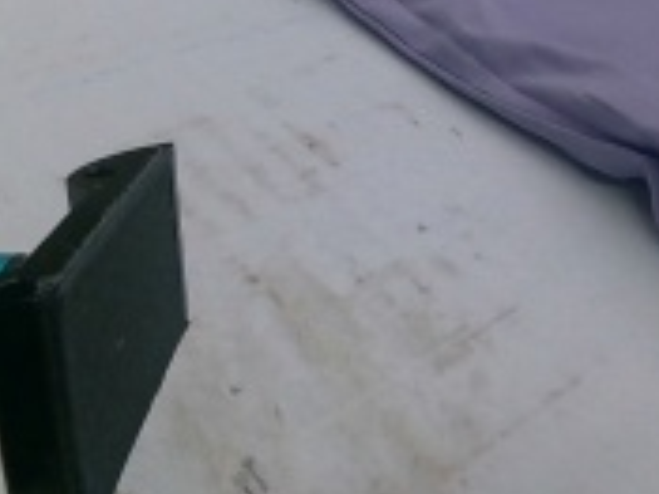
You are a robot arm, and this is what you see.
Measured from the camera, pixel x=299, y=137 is 239 mm away.
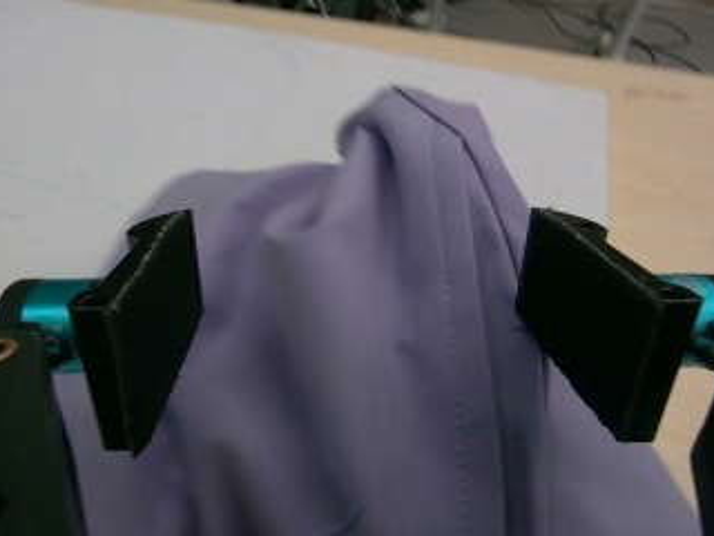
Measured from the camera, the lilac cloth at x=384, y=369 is 135 mm away.
